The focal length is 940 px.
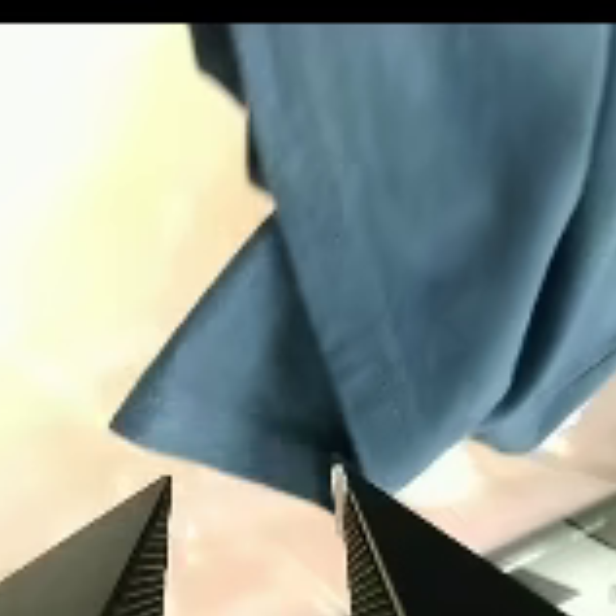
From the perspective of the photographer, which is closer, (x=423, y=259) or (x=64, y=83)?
(x=64, y=83)

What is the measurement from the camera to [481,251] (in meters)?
0.292

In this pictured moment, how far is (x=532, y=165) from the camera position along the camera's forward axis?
0.289m

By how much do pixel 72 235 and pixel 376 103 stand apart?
0.089 m

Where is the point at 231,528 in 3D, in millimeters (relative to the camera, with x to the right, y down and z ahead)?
(-24, 70, 295)

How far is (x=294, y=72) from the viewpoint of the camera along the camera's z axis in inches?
9.24

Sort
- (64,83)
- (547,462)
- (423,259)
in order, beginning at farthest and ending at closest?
(547,462) > (423,259) > (64,83)

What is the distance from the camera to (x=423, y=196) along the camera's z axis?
0.279m

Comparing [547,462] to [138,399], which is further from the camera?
[547,462]

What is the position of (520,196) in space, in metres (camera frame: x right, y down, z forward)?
(0.064, -0.033, 0.291)

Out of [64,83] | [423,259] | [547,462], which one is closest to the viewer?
[64,83]

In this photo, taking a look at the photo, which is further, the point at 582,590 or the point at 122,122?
the point at 582,590

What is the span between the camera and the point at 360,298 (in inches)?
10.91

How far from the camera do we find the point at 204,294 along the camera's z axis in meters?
0.250

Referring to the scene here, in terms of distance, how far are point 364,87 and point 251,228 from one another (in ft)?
0.155

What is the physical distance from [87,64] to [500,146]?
130 millimetres

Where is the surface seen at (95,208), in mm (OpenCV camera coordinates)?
(-51, -24, 224)

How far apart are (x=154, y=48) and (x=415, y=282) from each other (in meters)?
0.109

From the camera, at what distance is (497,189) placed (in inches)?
11.38

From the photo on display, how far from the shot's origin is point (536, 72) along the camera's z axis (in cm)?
28.0

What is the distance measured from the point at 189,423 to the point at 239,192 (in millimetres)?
64

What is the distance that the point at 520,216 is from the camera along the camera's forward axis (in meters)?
0.292

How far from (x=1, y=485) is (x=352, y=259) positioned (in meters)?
0.115
